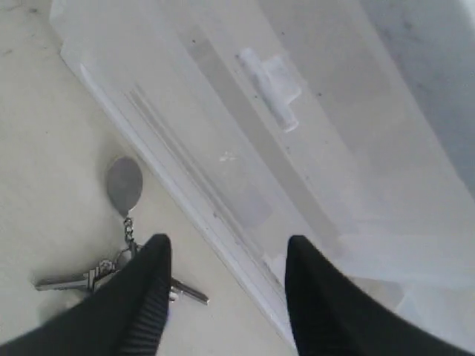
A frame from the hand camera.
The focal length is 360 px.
Is it true that the tag @ column 124, row 185 is closer to the camera than the white tab handle @ column 271, row 85?
no

If the white tab handle @ column 271, row 85 slid into the tag @ column 124, row 185, which way would the tag @ column 124, row 185 get knocked from the camera's view, left or right?
left

Suppose I flip the picture like a mirror. Where does the tag @ column 124, row 185 land relative to the white tab handle @ column 271, row 85: left or right?
right

A shout from the camera bounces off each object. Which of the white tab handle @ column 271, row 85 or the tag @ column 124, row 185 sends its echo back slower?
the tag

